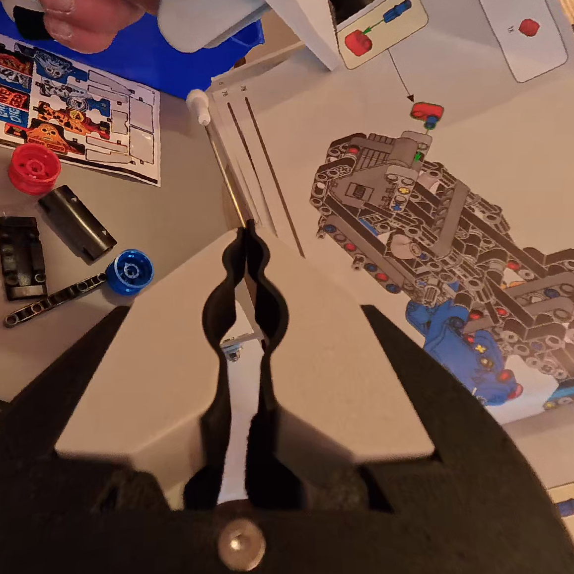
Q: Given 9 cm, is the spot at pixel column 45, row 36 nearer the camera than that?
A: no
Q: How far from the camera would you say the spot at pixel column 20, row 269 is?
A: 24 cm
Q: Estimate, in the real 3D scene, the distance from the spot at pixel column 20, row 269 to the spot at pixel column 154, row 451.
A: 24 cm
Q: Going by depth from the camera, is the spot at pixel column 384, row 236 the nearer one relative to the spot at pixel column 154, row 451?
A: no
